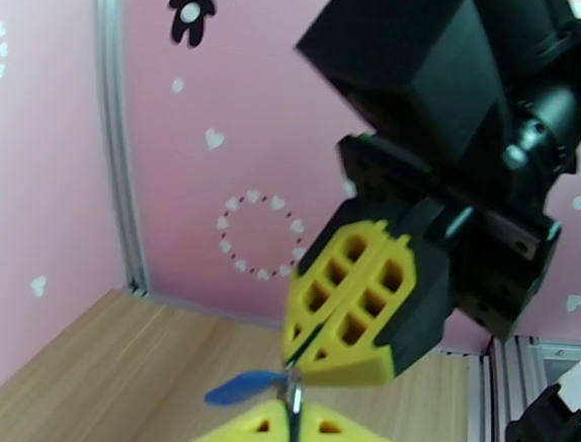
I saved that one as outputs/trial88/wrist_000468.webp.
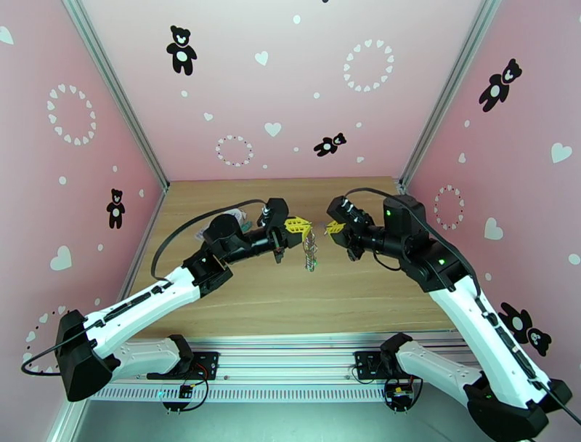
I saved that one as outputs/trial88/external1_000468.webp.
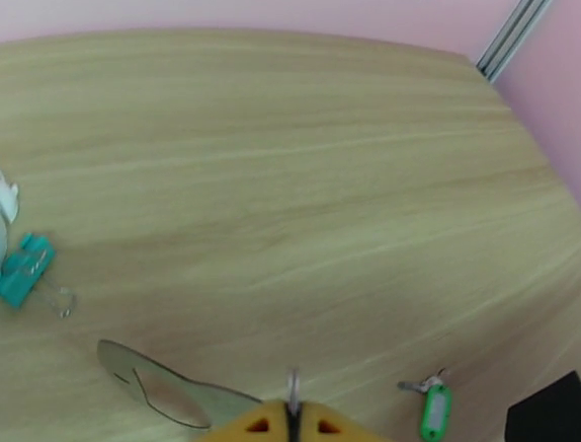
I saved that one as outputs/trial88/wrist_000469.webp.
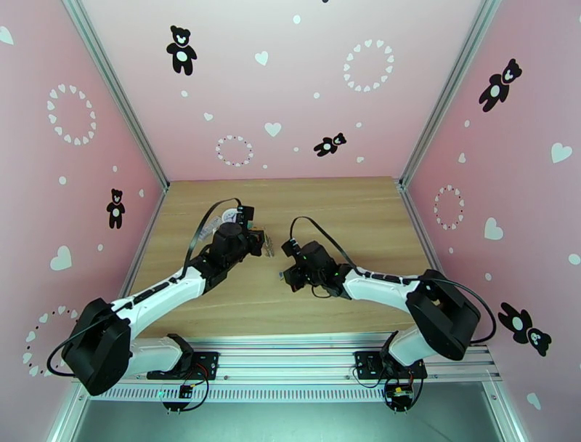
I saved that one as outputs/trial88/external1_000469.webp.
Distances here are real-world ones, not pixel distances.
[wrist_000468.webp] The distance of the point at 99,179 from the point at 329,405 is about 23.4 in.
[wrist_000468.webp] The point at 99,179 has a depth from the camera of 30.7 in.
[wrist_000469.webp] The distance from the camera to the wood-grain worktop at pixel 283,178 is 14.7 in.
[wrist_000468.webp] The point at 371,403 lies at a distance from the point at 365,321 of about 18.5 in.
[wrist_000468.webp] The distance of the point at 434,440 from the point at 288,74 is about 22.7 in.
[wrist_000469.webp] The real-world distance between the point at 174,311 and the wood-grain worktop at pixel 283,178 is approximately 6.2 in.
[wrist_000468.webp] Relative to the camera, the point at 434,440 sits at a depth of 18.8 in.
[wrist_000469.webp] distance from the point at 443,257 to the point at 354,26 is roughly 14.5 in
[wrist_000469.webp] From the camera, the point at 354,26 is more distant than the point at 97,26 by 6.0 in.
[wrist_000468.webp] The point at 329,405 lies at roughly 21.8 in from the camera.
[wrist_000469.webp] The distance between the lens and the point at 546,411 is 4.6 in.
